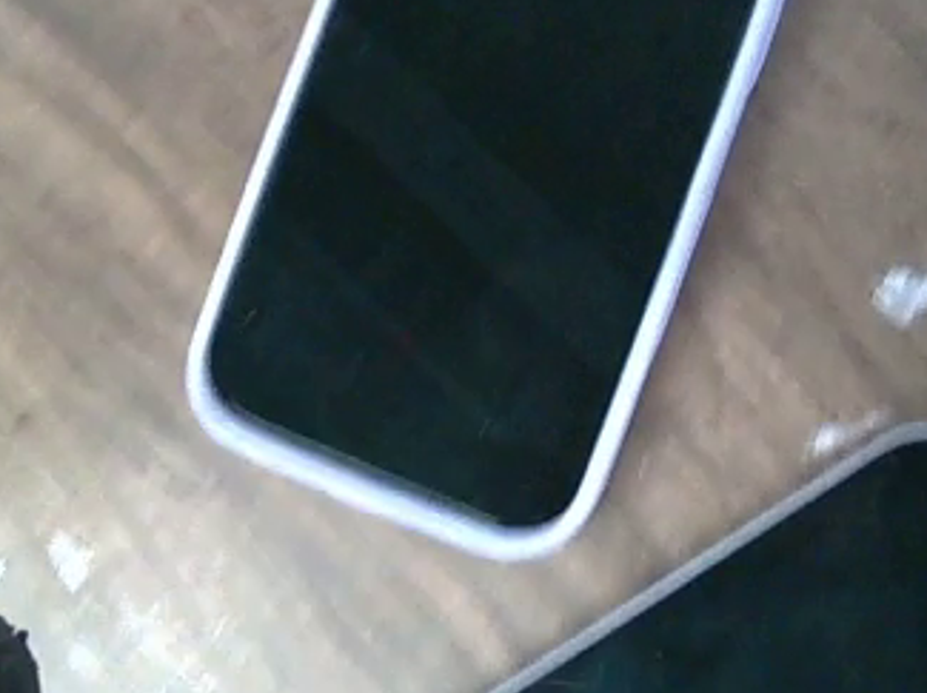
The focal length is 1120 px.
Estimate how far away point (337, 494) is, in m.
0.200
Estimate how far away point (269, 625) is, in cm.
20.1
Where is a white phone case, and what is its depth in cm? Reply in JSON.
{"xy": [383, 497], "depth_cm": 18.7}
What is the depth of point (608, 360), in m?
0.181
